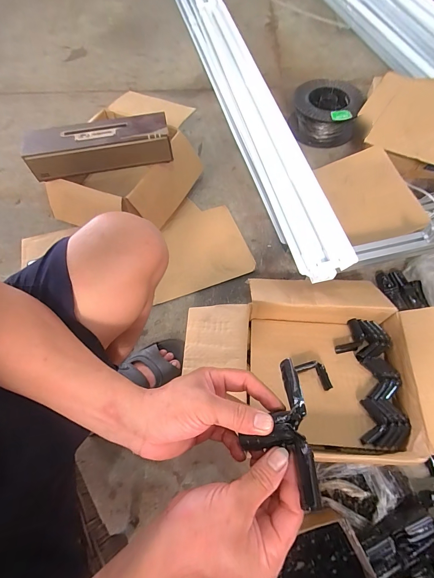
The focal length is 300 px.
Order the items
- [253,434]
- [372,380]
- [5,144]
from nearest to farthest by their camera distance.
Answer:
[253,434] < [372,380] < [5,144]

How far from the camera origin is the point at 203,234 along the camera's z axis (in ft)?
2.901

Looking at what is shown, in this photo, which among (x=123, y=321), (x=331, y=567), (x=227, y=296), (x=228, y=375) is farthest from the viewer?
(x=227, y=296)

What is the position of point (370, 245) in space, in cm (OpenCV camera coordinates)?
(36.1, -10.2, 70.6)

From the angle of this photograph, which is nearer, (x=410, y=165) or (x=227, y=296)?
(x=227, y=296)

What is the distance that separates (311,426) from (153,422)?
45.4cm

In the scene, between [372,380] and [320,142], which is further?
[320,142]

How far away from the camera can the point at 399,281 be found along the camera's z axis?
31.31 inches

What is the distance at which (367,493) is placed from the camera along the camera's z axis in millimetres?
584

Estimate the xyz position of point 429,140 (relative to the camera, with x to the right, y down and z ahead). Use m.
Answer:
(0.638, -0.447, 0.899)

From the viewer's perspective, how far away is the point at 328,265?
622 millimetres

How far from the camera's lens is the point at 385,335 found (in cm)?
67.2

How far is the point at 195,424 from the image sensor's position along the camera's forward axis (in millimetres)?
273

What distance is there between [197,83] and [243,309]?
111.6cm

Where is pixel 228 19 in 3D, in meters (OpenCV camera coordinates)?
(0.049, -1.102, 1.222)

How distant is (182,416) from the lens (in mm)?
272

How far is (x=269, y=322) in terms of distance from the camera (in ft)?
2.358

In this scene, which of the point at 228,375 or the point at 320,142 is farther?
the point at 320,142

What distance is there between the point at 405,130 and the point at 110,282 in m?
1.026

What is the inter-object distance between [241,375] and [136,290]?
6.70 inches

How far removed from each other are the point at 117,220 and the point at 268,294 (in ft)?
1.310

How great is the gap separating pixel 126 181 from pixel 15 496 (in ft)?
2.889

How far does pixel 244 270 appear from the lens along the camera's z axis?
2.697 ft
